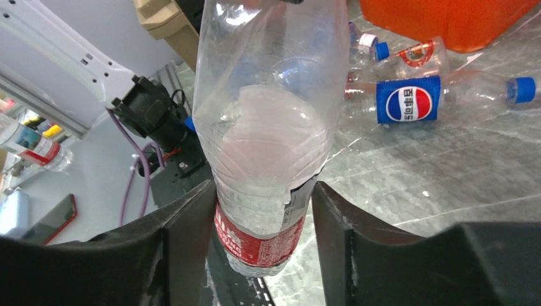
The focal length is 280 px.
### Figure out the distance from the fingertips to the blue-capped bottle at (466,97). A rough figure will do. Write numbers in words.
Thirty-one centimetres

